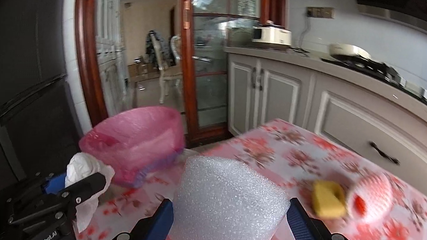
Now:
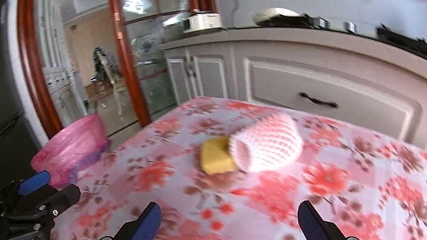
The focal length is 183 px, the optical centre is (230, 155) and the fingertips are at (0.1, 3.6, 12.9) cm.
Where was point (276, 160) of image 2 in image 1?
[375, 216]
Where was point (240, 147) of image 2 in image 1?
[358, 202]
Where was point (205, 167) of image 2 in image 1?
[322, 211]
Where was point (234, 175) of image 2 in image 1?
[339, 221]
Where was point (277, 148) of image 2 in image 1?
[379, 207]
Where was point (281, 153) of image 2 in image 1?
[380, 211]
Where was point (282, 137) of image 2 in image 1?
[384, 198]
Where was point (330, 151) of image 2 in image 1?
[398, 210]
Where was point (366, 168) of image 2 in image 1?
[418, 228]
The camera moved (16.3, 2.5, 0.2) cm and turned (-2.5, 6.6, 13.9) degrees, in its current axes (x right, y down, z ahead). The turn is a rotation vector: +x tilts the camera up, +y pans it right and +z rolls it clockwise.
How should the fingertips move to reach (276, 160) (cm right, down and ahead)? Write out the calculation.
In image 1: (375, 216)
Lens distortion: too large to triangulate
Estimated depth ≈ 24.2 cm
Right of the camera = (x − centre x) × depth ÷ focal length = (276 − 230) × 24.2 ÷ 183 = 6.1 cm
Down from the camera = (y − centre y) × depth ÷ focal length = (160 − 155) × 24.2 ÷ 183 = 0.7 cm
From the fingertips = (right, down, depth) − fingertips = (6.1, 0.7, 24.2) − (0.1, 3.6, 12.9) = (6.0, -2.9, 11.3) cm
Would the fingertips close on that exact spot? no
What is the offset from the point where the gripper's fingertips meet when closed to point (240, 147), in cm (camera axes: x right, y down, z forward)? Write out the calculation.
In image 1: (358, 202)
Lens distortion: too large to triangulate
Estimated depth ≈ 24.2 cm
Right of the camera = (x − centre x) × depth ÷ focal length = (240 − 230) × 24.2 ÷ 183 = 1.3 cm
Down from the camera = (y − centre y) × depth ÷ focal length = (147 − 155) × 24.2 ÷ 183 = -1.1 cm
From the fingertips = (right, down, depth) − fingertips = (1.3, -1.1, 24.2) − (0.1, 3.6, 12.9) = (1.2, -4.7, 11.3) cm
Would the fingertips close on that exact spot? no
